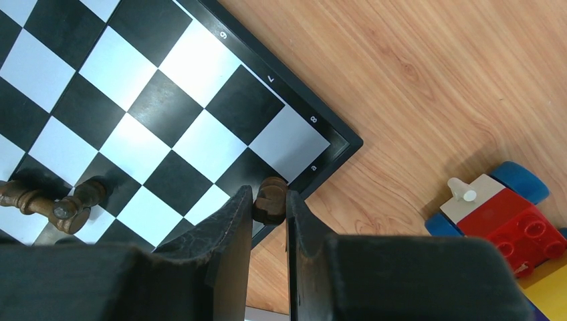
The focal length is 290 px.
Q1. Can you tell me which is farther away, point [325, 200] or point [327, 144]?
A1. point [325, 200]

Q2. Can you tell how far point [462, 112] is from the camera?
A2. 16.6cm

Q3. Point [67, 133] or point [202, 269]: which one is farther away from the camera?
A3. point [67, 133]

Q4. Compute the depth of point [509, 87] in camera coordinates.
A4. 16.0cm

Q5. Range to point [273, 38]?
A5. 15.9cm

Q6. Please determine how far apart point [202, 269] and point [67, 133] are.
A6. 15.5cm

